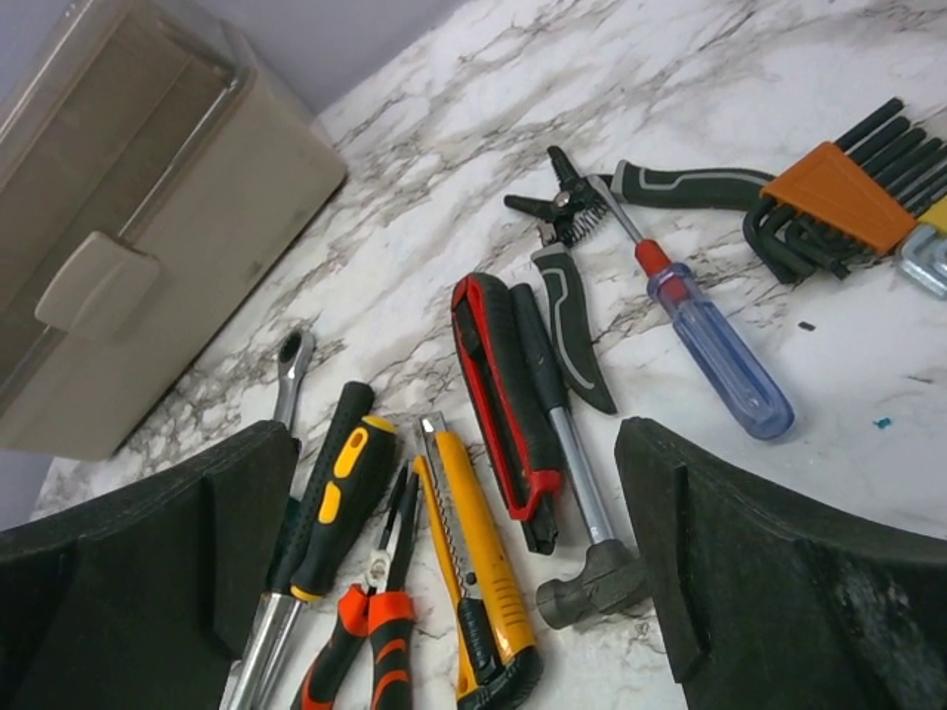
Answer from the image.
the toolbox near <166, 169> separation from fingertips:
0.402m
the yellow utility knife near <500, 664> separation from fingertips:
0.121m
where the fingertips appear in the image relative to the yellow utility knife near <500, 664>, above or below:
above
